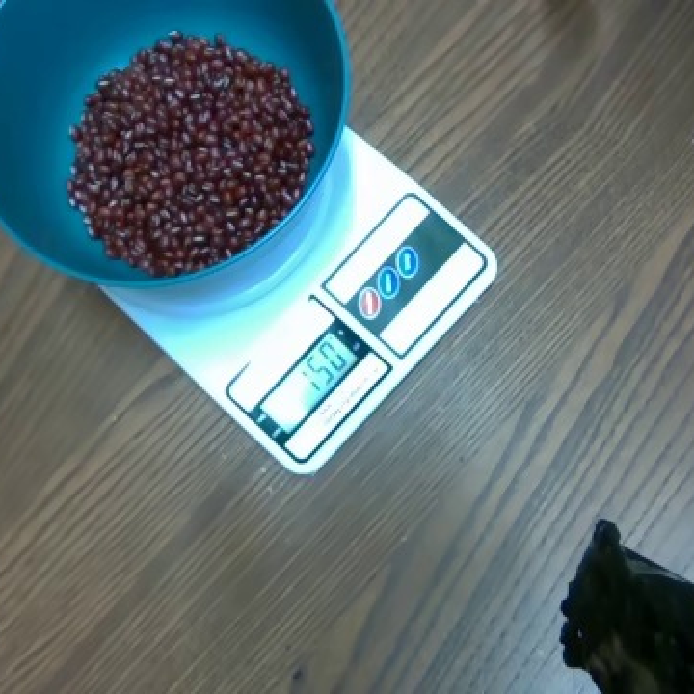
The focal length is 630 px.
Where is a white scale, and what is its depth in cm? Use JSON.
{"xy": [297, 334], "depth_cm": 32.1}
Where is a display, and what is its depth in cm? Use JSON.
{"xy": [328, 363], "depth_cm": 32.0}
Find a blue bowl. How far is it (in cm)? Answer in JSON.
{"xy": [54, 41], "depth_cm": 30.1}
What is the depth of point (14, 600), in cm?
34.1
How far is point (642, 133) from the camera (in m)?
0.33
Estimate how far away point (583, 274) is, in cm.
32.6
